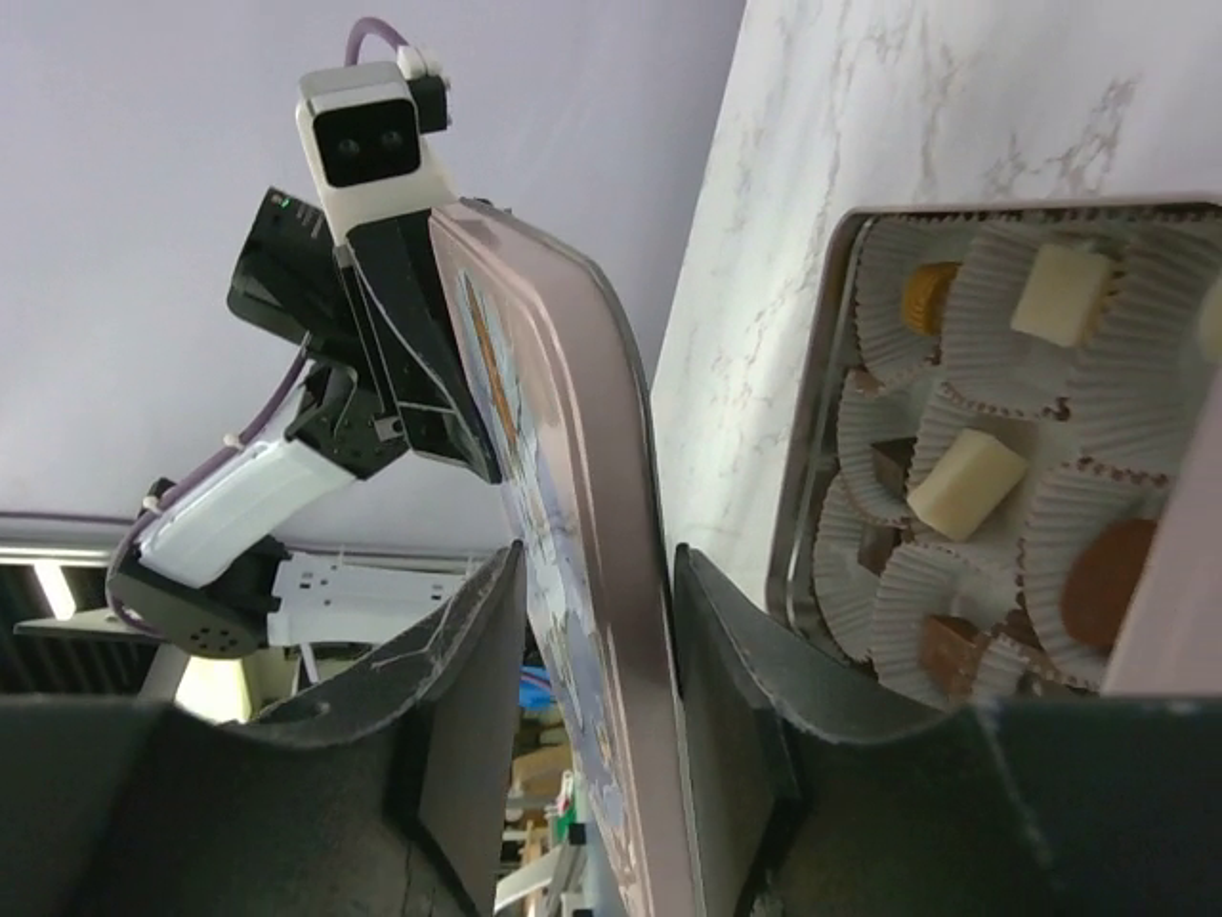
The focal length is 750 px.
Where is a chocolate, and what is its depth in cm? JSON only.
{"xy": [1104, 574], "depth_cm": 19.6}
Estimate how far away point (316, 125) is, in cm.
28.8
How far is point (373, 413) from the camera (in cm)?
42.8
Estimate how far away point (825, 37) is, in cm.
44.1
